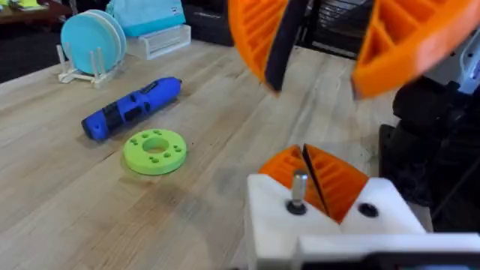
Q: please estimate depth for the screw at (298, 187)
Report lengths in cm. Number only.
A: 14.0
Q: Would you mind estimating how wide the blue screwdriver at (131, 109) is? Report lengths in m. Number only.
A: 0.046
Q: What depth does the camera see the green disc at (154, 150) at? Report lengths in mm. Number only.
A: 414
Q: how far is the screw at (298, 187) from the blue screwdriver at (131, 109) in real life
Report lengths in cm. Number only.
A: 37.9
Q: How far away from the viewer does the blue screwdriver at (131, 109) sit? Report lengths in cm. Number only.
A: 44.9
